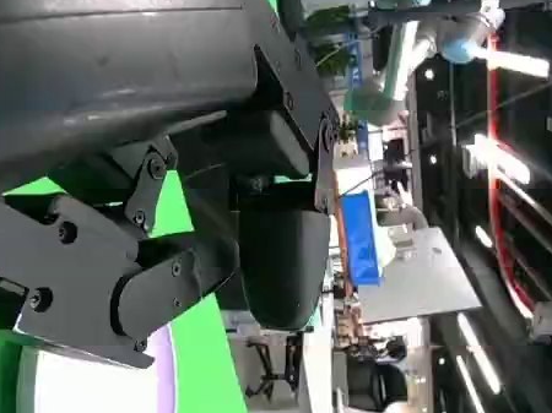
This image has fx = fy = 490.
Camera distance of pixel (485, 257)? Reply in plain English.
Somewhere near 6.18 metres.
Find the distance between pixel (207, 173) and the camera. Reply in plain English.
Close to 1.05 metres.
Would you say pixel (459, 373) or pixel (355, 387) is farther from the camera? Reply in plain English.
The farther one is pixel (459, 373).
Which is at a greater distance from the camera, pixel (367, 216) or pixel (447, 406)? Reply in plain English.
I think pixel (447, 406).
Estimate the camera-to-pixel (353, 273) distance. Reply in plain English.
1.23 metres.
